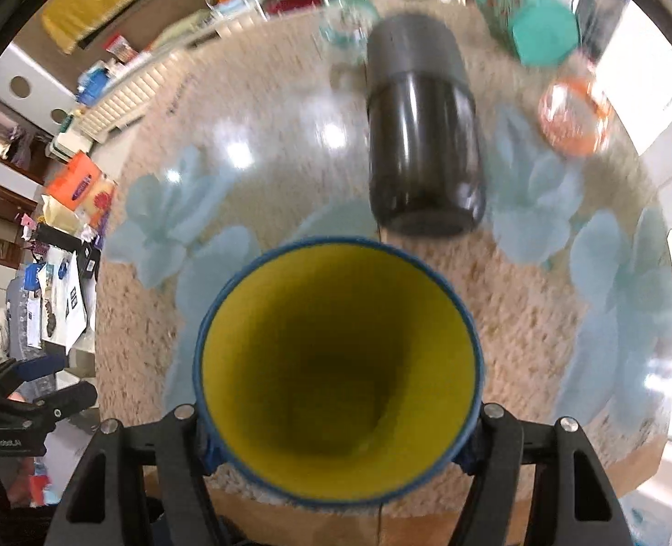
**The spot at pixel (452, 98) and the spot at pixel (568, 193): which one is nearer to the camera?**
The spot at pixel (452, 98).

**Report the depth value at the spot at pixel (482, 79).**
Approximately 19.9cm.

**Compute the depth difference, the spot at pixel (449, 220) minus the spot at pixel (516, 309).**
Approximately -2.4cm.

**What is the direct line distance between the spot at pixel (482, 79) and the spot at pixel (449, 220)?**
Approximately 19.5cm.

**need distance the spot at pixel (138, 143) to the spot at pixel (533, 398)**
Approximately 50.2cm.

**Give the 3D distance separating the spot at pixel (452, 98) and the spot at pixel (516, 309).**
Approximately 13.9cm.

